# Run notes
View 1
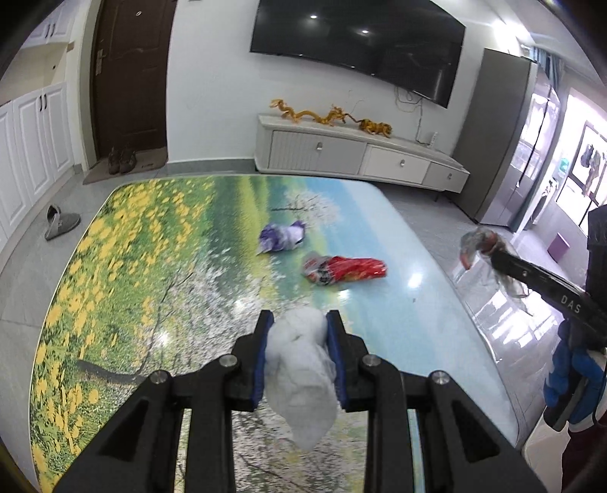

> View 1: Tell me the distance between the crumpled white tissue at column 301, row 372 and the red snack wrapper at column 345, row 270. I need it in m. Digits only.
0.198
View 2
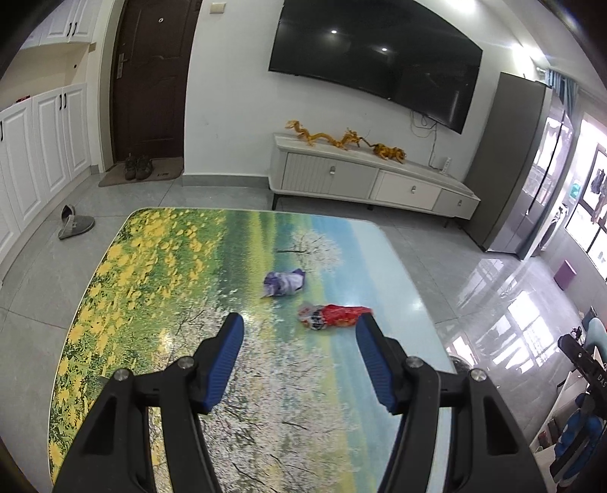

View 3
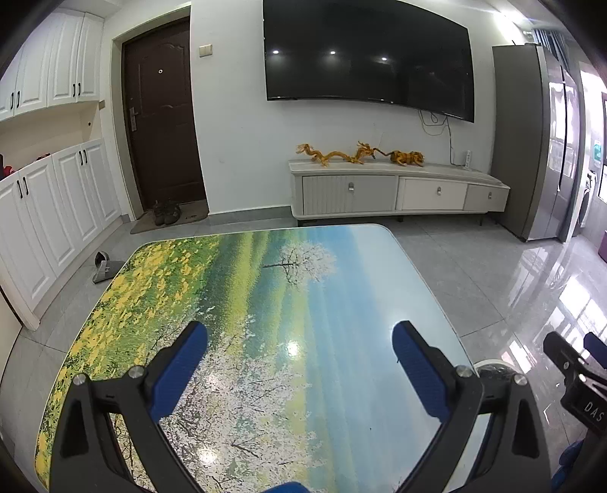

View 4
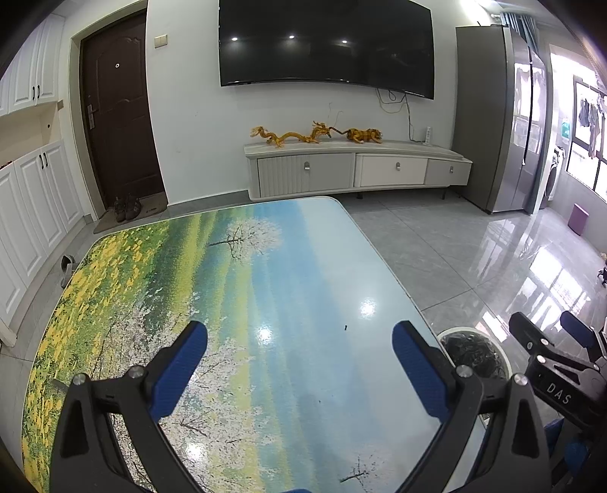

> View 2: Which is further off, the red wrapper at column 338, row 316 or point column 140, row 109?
point column 140, row 109
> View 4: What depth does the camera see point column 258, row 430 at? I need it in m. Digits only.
0.154
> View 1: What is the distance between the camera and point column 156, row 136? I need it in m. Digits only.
1.584
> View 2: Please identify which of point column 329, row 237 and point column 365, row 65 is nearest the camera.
point column 329, row 237
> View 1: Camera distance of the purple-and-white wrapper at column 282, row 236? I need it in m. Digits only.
0.286
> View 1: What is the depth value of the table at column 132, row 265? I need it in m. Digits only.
0.244
